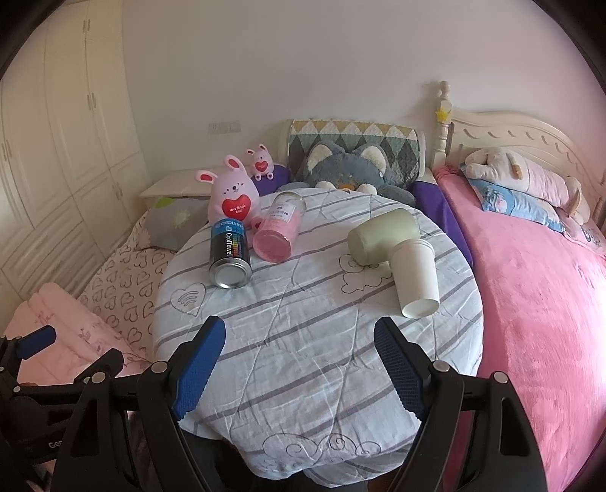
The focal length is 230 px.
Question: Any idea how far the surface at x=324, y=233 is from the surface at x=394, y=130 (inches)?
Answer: Roughly 36.4 in in a straight line.

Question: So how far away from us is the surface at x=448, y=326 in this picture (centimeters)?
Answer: 26.5 cm, roughly.

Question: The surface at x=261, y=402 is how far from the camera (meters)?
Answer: It's 0.221 m away.

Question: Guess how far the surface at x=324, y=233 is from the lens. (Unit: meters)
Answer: 0.443 m.

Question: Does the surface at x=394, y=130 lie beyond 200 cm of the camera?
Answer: nope

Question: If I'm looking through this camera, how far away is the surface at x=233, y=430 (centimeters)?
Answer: It's roughly 20.2 cm from the lens.

